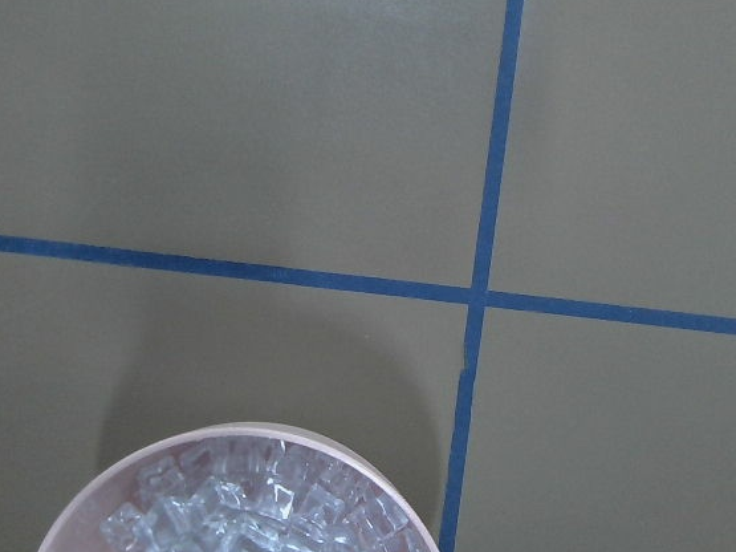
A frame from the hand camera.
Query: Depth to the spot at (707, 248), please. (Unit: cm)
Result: Looks like 37.3 centimeters.
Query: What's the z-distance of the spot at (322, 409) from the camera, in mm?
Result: The depth is 374 millimeters.
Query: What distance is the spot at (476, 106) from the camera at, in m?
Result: Approximately 0.367 meters.
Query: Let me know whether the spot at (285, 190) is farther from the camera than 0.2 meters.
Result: Yep
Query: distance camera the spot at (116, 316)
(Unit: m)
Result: It's roughly 0.370 meters from the lens.
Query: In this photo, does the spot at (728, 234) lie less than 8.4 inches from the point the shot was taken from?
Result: Nope
